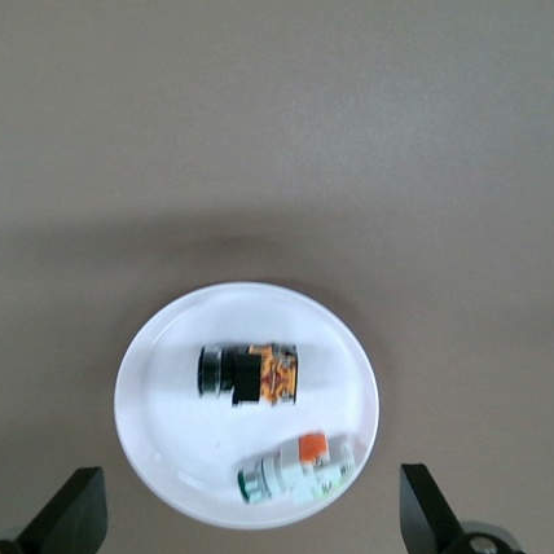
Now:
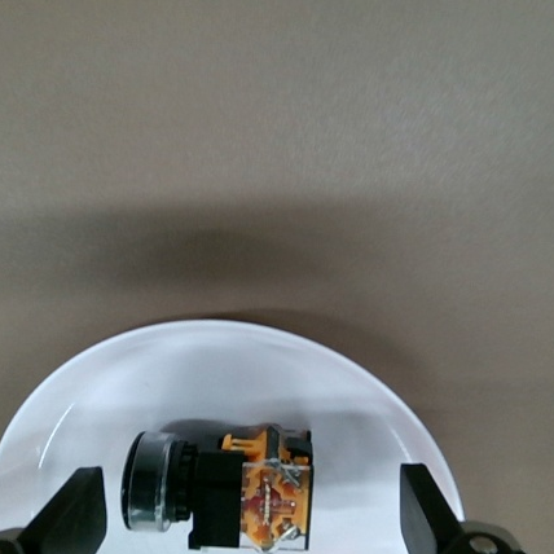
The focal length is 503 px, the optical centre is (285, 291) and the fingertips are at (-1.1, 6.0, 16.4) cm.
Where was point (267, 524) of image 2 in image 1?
[273, 392]
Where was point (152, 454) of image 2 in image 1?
[212, 357]
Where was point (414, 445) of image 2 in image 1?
[354, 354]
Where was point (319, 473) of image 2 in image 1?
[301, 368]
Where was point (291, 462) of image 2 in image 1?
[286, 358]
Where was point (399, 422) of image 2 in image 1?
[345, 341]
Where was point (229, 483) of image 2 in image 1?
[254, 369]
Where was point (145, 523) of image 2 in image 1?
[210, 393]
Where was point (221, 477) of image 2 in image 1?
[249, 366]
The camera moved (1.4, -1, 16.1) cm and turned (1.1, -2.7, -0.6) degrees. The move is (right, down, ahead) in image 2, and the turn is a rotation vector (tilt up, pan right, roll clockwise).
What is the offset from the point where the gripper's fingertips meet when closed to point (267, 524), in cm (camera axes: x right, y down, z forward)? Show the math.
In image 1: (273, 392)
Lens distortion: small
Corrected for the turn = (273, 392) rotated by (-1.1, 2.7, 0.6) degrees = (296, 402)
Parallax in y = 402 - 524 = -122 px
Pixels from centre = 402 - 291 = 111 px
Depth = (focal length * move down - pixels from centre * move ahead) / parallax = (503 * (-1) - 111 * 16.1) / (-122) = (-503 - 1787.1) / (-122) = -2290.1 / (-122) = 18.8 cm
Right of the camera = (x - centre x) * depth / focal length = (267 - 285) * 18.8 / 503 = -0.7 cm
Down from the camera = (y - centre y) * depth / focal length = (524 - 291) * 18.8 / 503 = 8.7 cm
From the fingertips = (right, down, depth) - fingertips = (-0.7, 8.7, 18.8) - (-1.1, 6.0, 16.4) = (0.4, 2.7, 2.4) cm
Between the fingers? no
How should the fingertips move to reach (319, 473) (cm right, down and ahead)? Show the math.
In image 1: (301, 368)
Lens distortion: small
Corrected for the turn = (301, 368) rotated by (-1.1, 2.7, 0.6) degrees = (324, 378)
Parallax in y = 378 - 473 = -95 px
Pixels from centre = 378 - 291 = 87 px
Depth = (focal length * move down - pixels from centre * move ahead) / parallax = (503 * (-1) - 87 * 16.1) / (-95) = (-503 - 1400.7) / (-95) = -1903.7 / (-95) = 20.0 cm
Right of the camera = (x - centre x) * depth / focal length = (319 - 285) * 20.0 / 503 = 1.4 cm
Down from the camera = (y - centre y) * depth / focal length = (473 - 291) * 20.0 / 503 = 7.2 cm
From the fingertips = (right, down, depth) - fingertips = (1.4, 7.2, 20.0) - (-1.1, 6.0, 16.4) = (2.5, 1.2, 3.6) cm
Between the fingers? no
